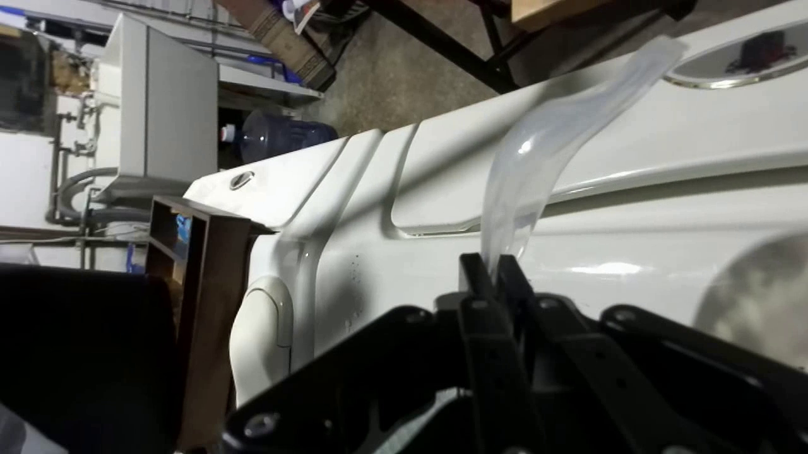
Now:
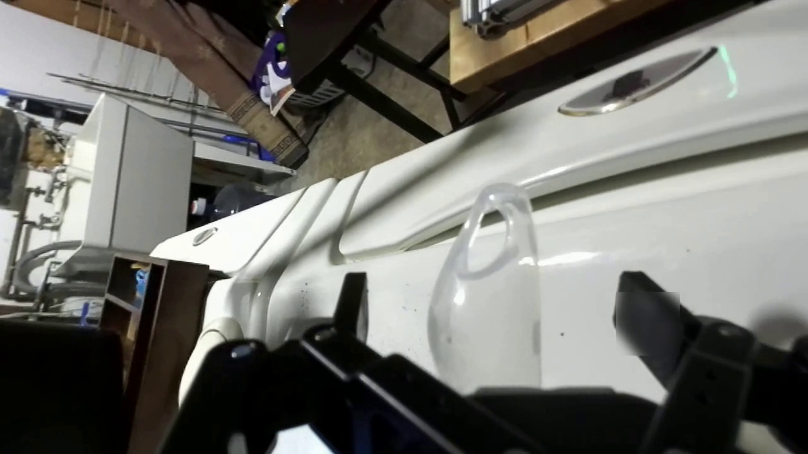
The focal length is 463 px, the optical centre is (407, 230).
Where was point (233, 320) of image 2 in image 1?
[280, 281]
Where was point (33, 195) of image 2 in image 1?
[65, 122]
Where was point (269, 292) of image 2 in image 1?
[317, 257]
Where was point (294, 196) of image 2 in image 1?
[335, 146]
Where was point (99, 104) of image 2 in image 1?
[118, 25]
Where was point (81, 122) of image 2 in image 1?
[102, 44]
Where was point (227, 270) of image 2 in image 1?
[269, 224]
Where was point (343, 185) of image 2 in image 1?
[390, 138]
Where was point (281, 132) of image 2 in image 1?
[307, 52]
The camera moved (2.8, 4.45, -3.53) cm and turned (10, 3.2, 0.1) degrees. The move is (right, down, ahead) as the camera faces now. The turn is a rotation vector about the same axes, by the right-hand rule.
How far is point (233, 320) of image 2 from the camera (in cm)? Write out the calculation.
Match in image 1: (280, 281)
Lens distortion: small
Without the rotation = (280, 281) rotated by (-10, -3.2, -0.1) degrees = (247, 367)
Disparity in y = 367 - 320 = 47 px
Pixels from centre = 367 - 230 = 137 px
Depth = (focal length * move down - pixels from centre * move ahead) / disparity = (463 * 4.45 - 137 * (-3.53)) / 47 = (2060.35 - (-483.61)) / 47 = 2543.96 / 47 = 54.1 cm
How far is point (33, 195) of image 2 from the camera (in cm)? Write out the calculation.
Match in image 1: (65, 122)
Lens distortion: small
Without the rotation = (65, 122) rotated by (-10, -3.2, -0.1) degrees = (33, 202)
Disparity in y = 202 - 195 = 7 px, too small to triangulate
Depth ≈ 266.3 cm
